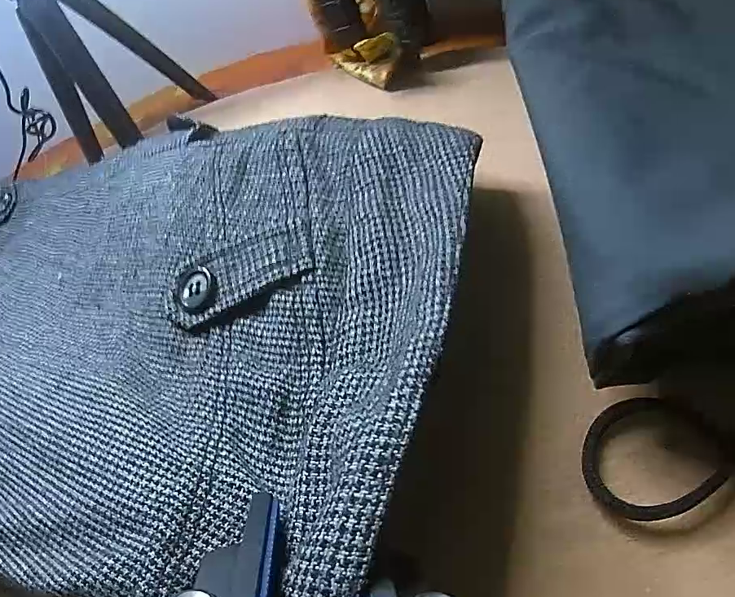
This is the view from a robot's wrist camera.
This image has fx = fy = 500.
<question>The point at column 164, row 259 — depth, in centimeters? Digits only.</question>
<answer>17.8</answer>
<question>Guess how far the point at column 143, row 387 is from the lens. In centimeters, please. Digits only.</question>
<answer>14.2</answer>
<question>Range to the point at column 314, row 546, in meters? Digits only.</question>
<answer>0.084</answer>
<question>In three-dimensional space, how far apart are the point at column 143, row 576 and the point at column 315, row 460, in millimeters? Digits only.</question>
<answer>51</answer>
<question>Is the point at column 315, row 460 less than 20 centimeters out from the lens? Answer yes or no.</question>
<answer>yes</answer>
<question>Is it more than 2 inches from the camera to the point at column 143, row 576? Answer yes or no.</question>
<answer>yes</answer>
